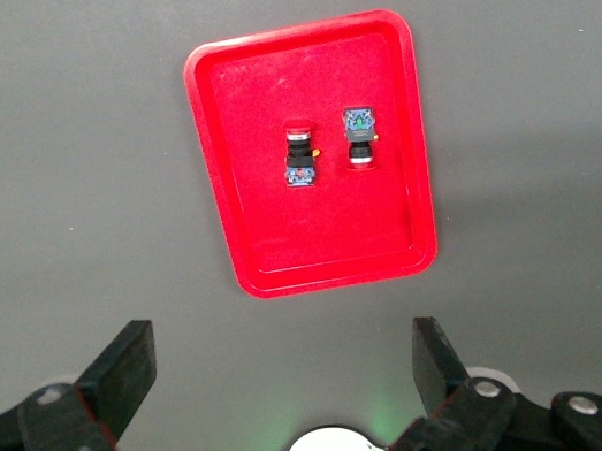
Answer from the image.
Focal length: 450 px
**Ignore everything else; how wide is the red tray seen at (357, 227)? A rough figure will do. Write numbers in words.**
twenty-six centimetres

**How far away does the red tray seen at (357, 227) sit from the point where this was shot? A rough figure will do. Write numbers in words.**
sixty centimetres

